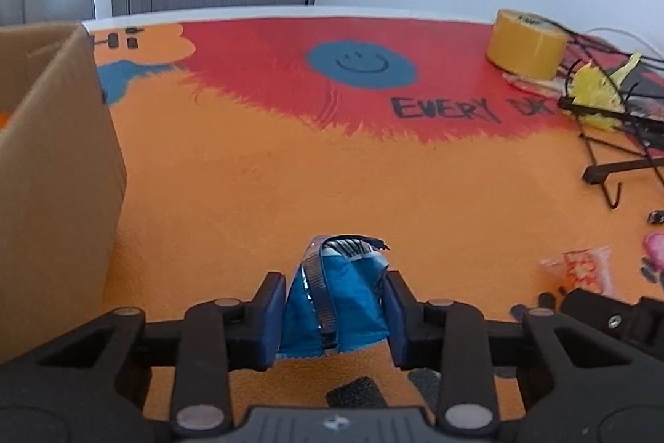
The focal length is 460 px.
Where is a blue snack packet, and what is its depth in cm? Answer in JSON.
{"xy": [334, 304], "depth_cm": 13.7}
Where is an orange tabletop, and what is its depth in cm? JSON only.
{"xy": [279, 180], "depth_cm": 24.8}
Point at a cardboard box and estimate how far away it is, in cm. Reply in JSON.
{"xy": [32, 156], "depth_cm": 9.9}
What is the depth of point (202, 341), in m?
0.082
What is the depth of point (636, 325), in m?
0.115
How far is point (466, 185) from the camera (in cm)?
27.2
